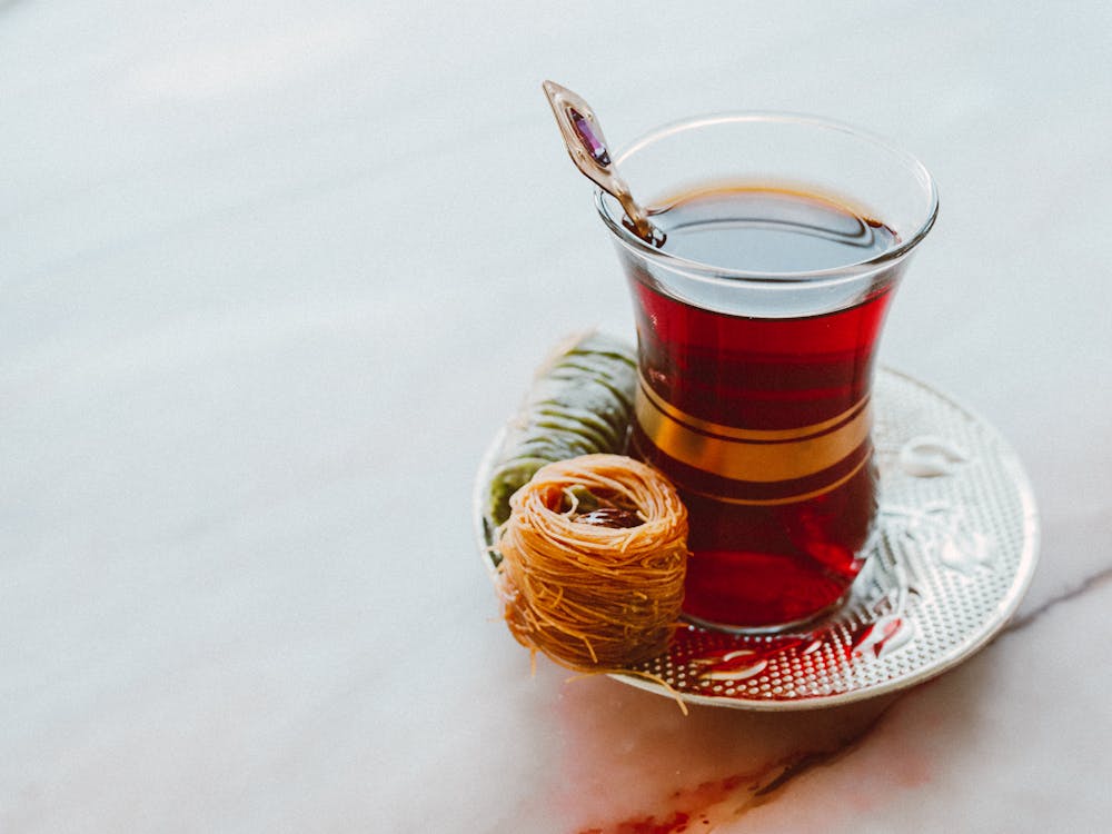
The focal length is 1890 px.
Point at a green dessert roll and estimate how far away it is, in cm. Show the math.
Pixel: (567, 414)
Edges: (487, 512), (627, 345)
Apparent size = √((627 − 487)² + (512 − 345)²) = 218 px
True size ≈ 4.5 cm
Distance from the camera = focal length × true size / apparent size = 1890 × 4.5 / 218 = 39.0 cm
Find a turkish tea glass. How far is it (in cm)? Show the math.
Pixel: (765, 363)
Edges: (761, 629), (770, 113)
Apparent size = √((770 − 761)² + (629 − 113)²) = 516 px
True size ≈ 9.8 cm
Distance from the camera = focal length × true size / apparent size = 1890 × 9.8 / 516 = 35.9 cm
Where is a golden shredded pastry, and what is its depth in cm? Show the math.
Pixel: (593, 564)
Edges: (584, 668), (604, 455)
Apparent size = √((604 − 584)² + (668 − 455)²) = 214 px
True size ≈ 3.9 cm
Distance from the camera = focal length × true size / apparent size = 1890 × 3.9 / 214 = 34.4 cm
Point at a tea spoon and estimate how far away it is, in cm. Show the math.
Pixel: (596, 156)
Edges: (547, 81), (656, 246)
Apparent size = √((656 − 547)² + (246 − 81)²) = 198 px
True size ≈ 3.6 cm
Distance from the camera = focal length × true size / apparent size = 1890 × 3.6 / 198 = 34.4 cm
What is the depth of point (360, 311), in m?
0.475
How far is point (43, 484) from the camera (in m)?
0.420
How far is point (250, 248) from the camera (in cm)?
49.7
